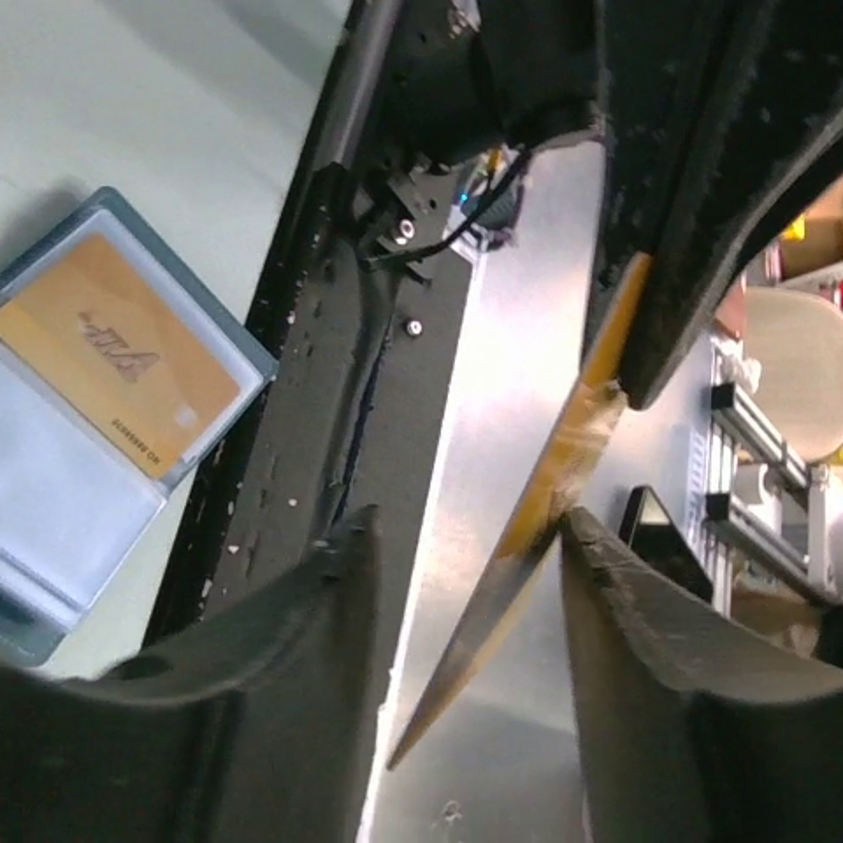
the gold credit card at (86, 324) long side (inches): 3.3
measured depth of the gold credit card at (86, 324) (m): 0.286
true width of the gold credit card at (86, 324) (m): 0.053
